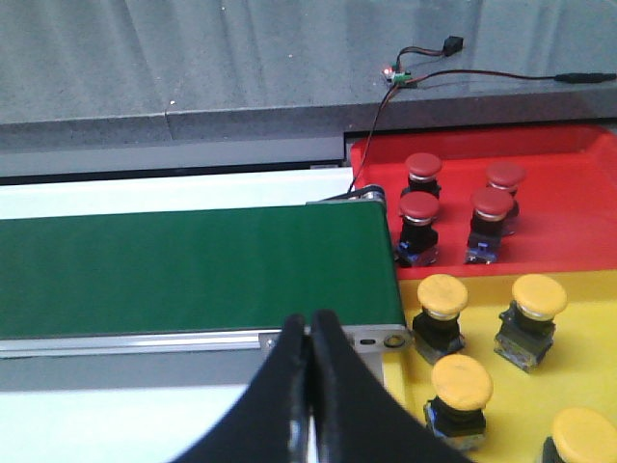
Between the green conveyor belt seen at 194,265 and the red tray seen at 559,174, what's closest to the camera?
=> green conveyor belt
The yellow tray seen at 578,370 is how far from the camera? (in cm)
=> 38.9
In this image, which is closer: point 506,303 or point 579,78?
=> point 506,303
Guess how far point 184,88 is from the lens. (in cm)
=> 64.5
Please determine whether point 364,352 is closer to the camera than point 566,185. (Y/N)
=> Y
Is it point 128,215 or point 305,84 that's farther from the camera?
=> point 305,84
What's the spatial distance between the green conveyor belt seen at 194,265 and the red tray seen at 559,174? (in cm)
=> 46.1
